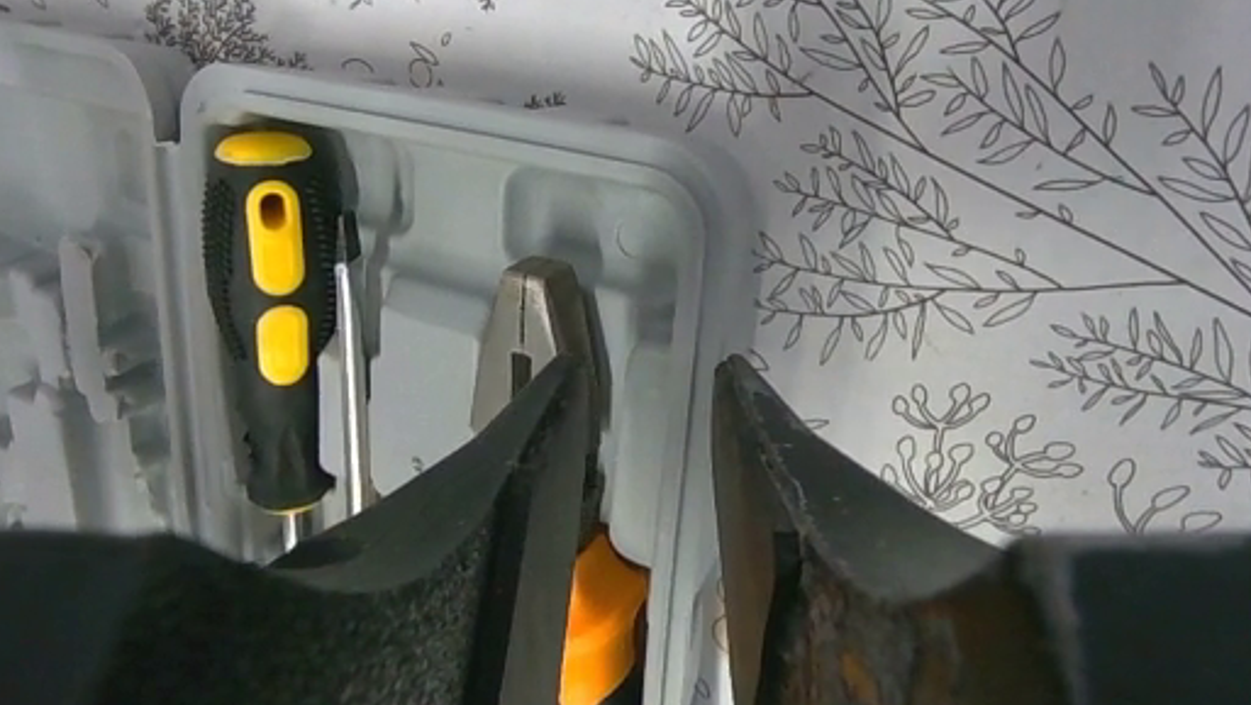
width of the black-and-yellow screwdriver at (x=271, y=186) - 2cm
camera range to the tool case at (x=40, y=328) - 24cm
